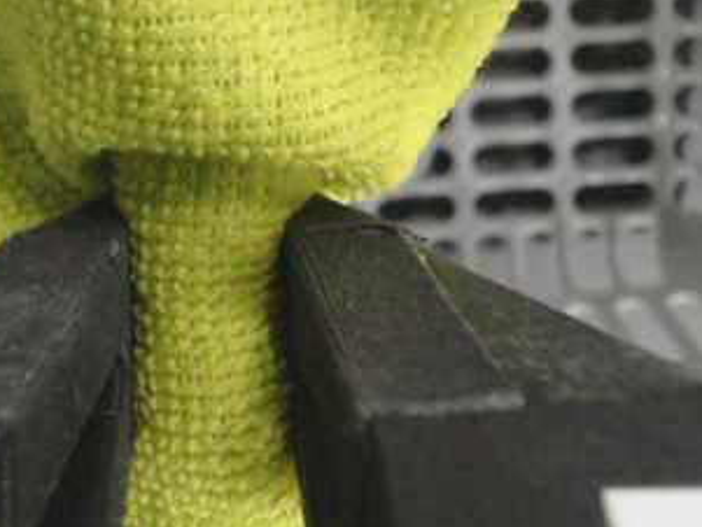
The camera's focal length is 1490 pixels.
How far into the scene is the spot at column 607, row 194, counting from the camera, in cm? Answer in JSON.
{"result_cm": 45.0}
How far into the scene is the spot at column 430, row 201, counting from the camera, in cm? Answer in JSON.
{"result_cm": 43.6}
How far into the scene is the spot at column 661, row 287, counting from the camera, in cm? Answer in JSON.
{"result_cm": 42.7}
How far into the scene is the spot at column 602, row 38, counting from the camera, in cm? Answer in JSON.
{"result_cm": 41.9}
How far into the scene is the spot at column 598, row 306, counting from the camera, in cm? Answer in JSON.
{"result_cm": 42.4}
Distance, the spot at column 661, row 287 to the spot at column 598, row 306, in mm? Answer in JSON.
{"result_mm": 19}
